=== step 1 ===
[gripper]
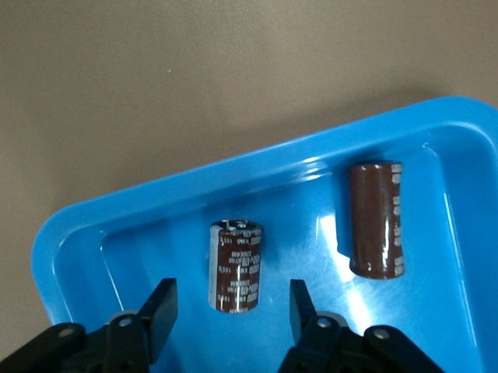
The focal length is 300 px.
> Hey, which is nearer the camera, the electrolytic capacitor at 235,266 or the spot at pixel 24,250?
Of the electrolytic capacitor at 235,266 and the spot at pixel 24,250, nearest the camera position is the electrolytic capacitor at 235,266.
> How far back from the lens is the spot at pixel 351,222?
Looking through the camera, the spot at pixel 351,222 is about 16.5 cm away.
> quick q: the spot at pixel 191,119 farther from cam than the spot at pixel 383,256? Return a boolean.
True
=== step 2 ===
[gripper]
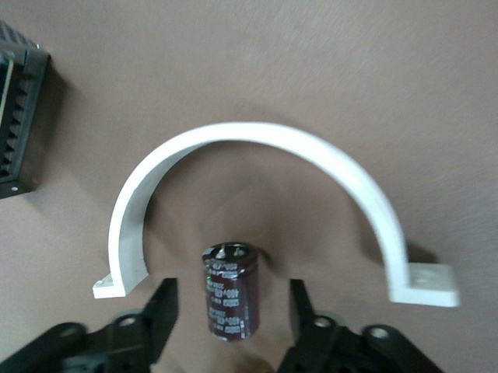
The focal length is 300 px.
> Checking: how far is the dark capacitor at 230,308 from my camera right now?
The dark capacitor at 230,308 sits 15.0 cm from the camera.
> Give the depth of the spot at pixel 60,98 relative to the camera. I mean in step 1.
Seen from the camera, the spot at pixel 60,98 lies at a depth of 18.1 cm.
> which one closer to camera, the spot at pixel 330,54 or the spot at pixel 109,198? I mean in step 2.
The spot at pixel 330,54 and the spot at pixel 109,198 differ in depth, and the closer of them is the spot at pixel 330,54.
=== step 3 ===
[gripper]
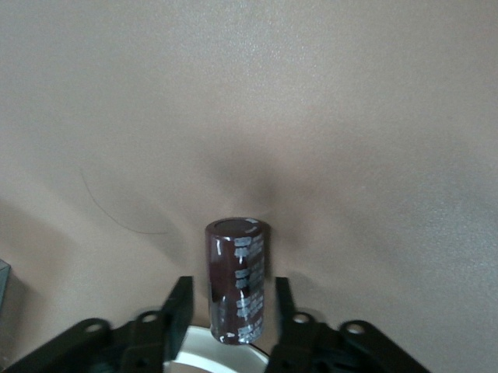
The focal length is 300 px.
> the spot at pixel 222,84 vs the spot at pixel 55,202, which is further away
As for the spot at pixel 222,84 and the spot at pixel 55,202, the farther away is the spot at pixel 55,202.
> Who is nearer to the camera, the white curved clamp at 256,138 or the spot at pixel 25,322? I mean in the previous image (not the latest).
Of the white curved clamp at 256,138 and the spot at pixel 25,322, nearest the camera position is the white curved clamp at 256,138.
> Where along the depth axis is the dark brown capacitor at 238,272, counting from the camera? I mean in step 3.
The camera sees the dark brown capacitor at 238,272 at a depth of 14.6 cm.
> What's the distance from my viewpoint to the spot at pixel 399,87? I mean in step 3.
The depth at the spot at pixel 399,87 is 13.8 cm.
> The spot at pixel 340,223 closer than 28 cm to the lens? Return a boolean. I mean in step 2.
True
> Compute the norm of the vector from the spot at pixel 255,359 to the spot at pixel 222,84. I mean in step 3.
As the crow flies, the spot at pixel 255,359 to the spot at pixel 222,84 is 16.0 cm.
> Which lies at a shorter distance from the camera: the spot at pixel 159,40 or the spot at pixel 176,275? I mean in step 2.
Of the spot at pixel 159,40 and the spot at pixel 176,275, the lower depth value goes to the spot at pixel 159,40.
